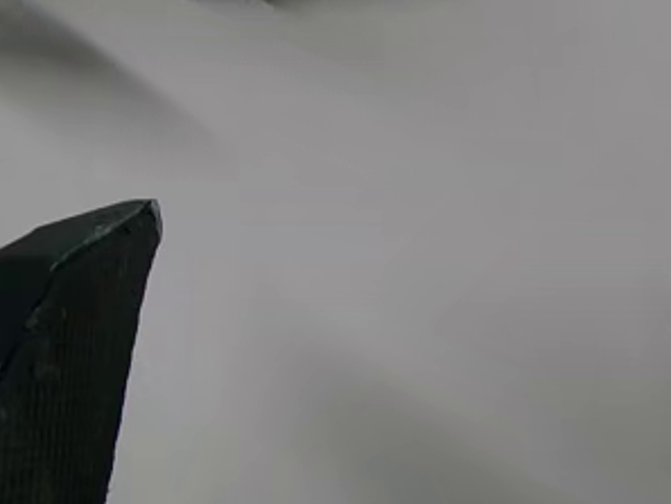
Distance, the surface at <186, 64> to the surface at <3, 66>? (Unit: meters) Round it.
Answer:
Approx. 0.04 m.
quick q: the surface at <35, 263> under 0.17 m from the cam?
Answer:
Yep.
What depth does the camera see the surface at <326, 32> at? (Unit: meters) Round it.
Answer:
Approx. 0.20 m.
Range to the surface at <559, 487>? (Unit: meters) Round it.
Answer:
Approx. 0.15 m.
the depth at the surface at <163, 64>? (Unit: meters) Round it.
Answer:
Approx. 0.20 m.
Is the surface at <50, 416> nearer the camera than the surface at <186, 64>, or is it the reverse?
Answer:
The surface at <50, 416>.
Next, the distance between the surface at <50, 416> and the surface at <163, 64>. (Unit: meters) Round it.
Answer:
Approx. 0.14 m.
